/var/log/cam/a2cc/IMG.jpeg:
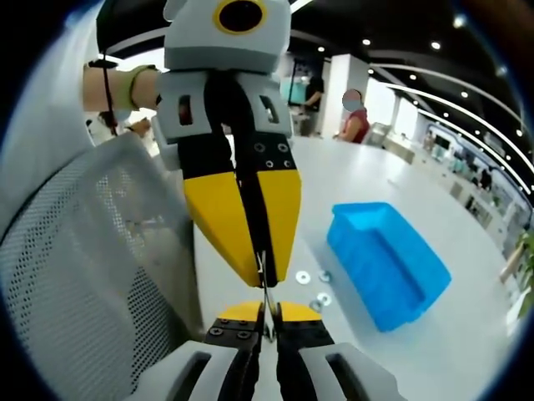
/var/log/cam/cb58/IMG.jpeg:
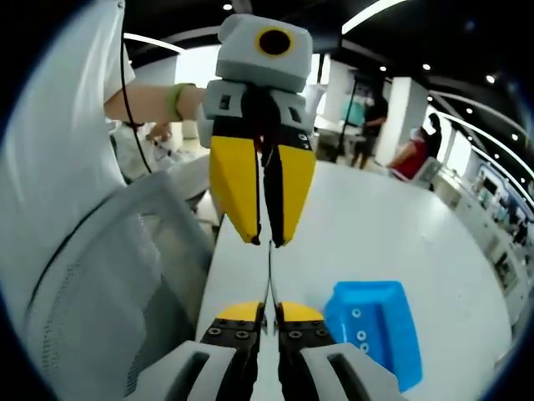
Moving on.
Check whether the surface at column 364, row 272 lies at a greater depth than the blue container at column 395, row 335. yes
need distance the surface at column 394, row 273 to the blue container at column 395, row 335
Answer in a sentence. Between the surface at column 394, row 273 and the blue container at column 395, row 335, the distance is 15.2 cm.
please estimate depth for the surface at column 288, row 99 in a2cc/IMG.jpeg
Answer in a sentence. The surface at column 288, row 99 in a2cc/IMG.jpeg appears at a camera distance of 170.2 cm.
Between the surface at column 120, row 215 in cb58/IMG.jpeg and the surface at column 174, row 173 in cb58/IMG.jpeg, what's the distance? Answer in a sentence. As the crow flies, the surface at column 120, row 215 in cb58/IMG.jpeg to the surface at column 174, row 173 in cb58/IMG.jpeg is 80.4 cm.
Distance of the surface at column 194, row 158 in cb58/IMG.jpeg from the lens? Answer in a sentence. Measured from the camera, the surface at column 194, row 158 in cb58/IMG.jpeg is 98.2 cm away.
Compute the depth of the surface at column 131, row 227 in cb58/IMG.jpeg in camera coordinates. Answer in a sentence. The camera sees the surface at column 131, row 227 in cb58/IMG.jpeg at a depth of 17.4 cm.
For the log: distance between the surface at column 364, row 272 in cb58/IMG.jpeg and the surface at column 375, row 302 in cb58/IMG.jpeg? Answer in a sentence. The surface at column 364, row 272 in cb58/IMG.jpeg and the surface at column 375, row 302 in cb58/IMG.jpeg sit about 6.8 cm from each other.
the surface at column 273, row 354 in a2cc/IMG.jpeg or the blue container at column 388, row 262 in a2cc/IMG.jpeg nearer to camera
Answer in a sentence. Looking at the surface at column 273, row 354 in a2cc/IMG.jpeg and the blue container at column 388, row 262 in a2cc/IMG.jpeg, the camera sits closer to the surface at column 273, row 354 in a2cc/IMG.jpeg.
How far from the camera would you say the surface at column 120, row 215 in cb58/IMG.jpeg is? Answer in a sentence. From the lens, the surface at column 120, row 215 in cb58/IMG.jpeg is about 15.6 cm away.
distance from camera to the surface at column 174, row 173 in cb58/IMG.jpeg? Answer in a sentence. The range from the camera to the surface at column 174, row 173 in cb58/IMG.jpeg is 85.1 cm.
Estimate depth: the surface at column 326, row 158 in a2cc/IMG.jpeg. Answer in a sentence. Relative to the camera, the surface at column 326, row 158 in a2cc/IMG.jpeg sits at a depth of 55.4 cm.
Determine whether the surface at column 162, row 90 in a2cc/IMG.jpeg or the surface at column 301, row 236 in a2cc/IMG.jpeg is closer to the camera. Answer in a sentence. In the comparison between the surface at column 162, row 90 in a2cc/IMG.jpeg and the surface at column 301, row 236 in a2cc/IMG.jpeg, the closer to the camera is the surface at column 162, row 90 in a2cc/IMG.jpeg.
